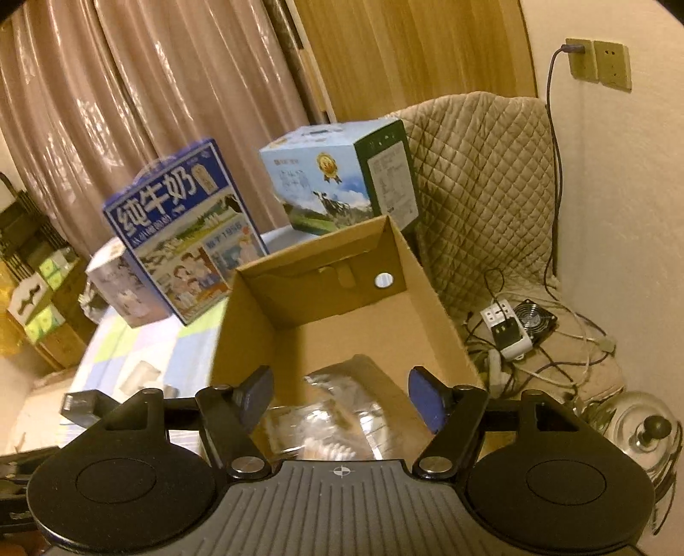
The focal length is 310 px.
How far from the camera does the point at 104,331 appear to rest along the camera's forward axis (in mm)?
677

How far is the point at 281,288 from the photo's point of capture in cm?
43.1

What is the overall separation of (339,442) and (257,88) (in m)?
1.44

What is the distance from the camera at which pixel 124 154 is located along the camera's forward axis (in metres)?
1.27

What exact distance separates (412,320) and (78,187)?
1.95 metres

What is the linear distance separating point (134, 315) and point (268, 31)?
48.47 inches

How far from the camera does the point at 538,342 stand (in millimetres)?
657

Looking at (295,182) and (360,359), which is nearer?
(360,359)

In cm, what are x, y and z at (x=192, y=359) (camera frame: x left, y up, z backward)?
(25.7, -10.9, -50.2)

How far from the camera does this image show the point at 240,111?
49.27 inches

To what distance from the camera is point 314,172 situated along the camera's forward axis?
52.6cm

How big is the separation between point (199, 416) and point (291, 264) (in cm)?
33.8

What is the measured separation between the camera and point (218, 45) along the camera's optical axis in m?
1.02

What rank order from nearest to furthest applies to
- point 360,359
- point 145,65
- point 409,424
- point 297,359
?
1. point 409,424
2. point 360,359
3. point 297,359
4. point 145,65

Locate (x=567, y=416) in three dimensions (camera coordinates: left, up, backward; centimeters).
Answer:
(-6.1, -3.3, -6.6)

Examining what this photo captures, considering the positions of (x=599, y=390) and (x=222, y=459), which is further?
(x=599, y=390)

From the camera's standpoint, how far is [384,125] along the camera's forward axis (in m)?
0.45

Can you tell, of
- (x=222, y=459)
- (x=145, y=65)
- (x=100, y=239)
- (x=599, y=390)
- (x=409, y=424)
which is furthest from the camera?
(x=100, y=239)

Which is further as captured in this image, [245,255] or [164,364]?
[245,255]

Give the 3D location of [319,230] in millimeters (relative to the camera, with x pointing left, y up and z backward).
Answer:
(46, 134, -649)

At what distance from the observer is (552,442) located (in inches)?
2.17

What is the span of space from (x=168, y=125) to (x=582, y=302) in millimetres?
1809

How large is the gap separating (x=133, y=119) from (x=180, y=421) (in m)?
1.67
